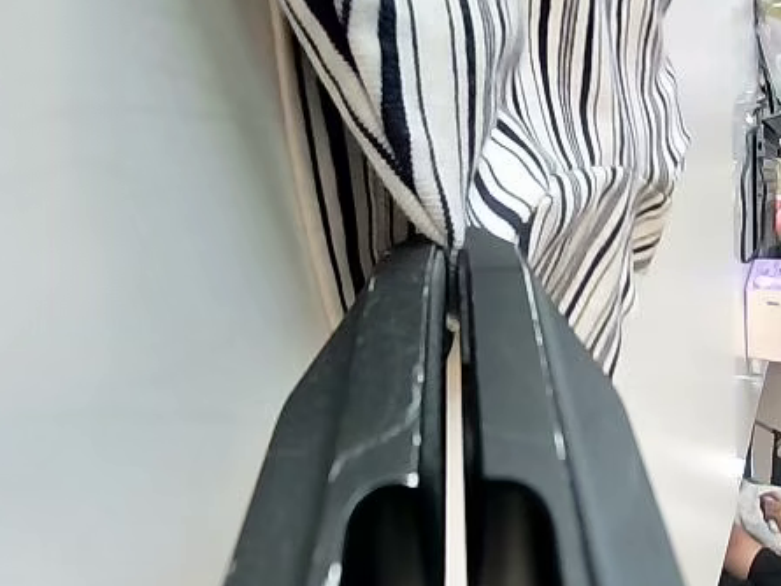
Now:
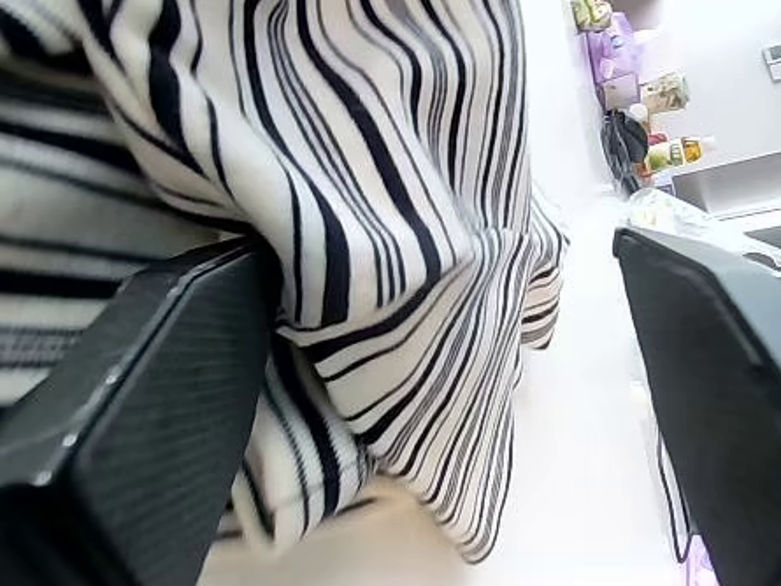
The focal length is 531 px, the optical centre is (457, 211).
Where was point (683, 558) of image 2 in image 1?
[749, 259]
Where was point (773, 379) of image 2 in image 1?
on the gripper
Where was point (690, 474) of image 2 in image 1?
on the gripper
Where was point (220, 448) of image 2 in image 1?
on the gripper
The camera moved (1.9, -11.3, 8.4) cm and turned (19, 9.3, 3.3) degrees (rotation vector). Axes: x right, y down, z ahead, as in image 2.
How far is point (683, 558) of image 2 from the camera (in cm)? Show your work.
Same point in image 1: (749, 259)
Lens distortion: small
With the camera's turn undone = (749, 259) rotated by (-19, -9.3, -3.3) degrees = (670, 423)
Shift in y = 423 - 558 = -135 px
Pixels from centre = 423 - 211 = 212 px
Depth = (focal length · move down - pixels from centre · move ahead) / shift = (531 · (-11.3) - 212 · 8.4) / (-135) = (-6000.3 - 1780.8) / (-135) = -7781.1 / (-135) = 57.6 cm
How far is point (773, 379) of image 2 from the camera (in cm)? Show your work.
Same point in image 1: it moves with the camera, so can't triangulate
Estimated depth ≈ 5.7 cm
